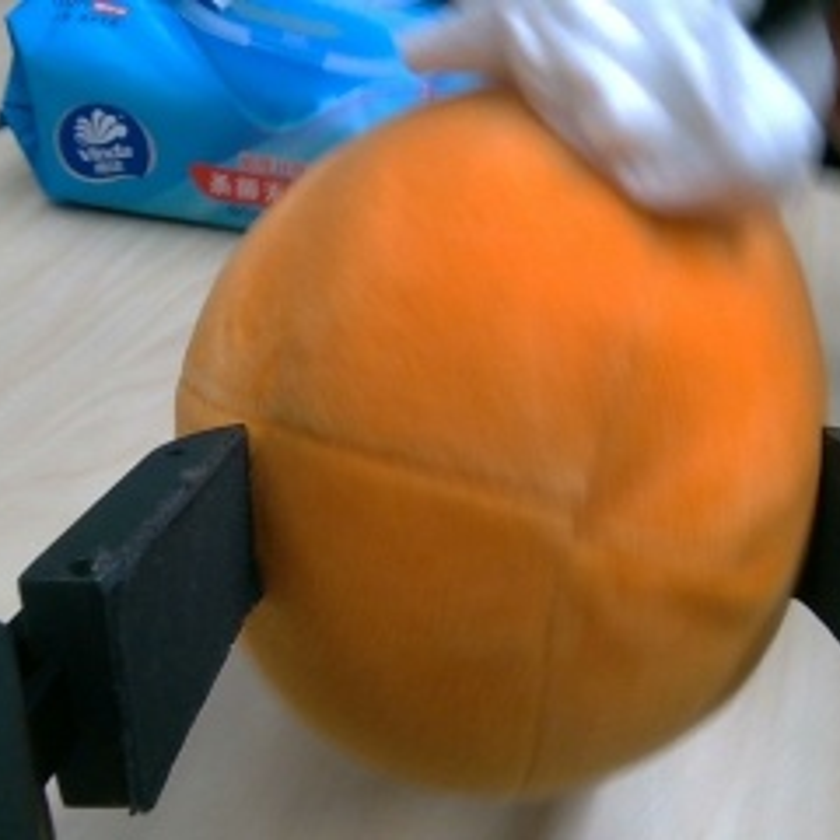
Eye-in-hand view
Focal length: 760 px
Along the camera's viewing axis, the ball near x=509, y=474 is 7.8 cm out.
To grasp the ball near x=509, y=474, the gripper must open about 7.9 cm.
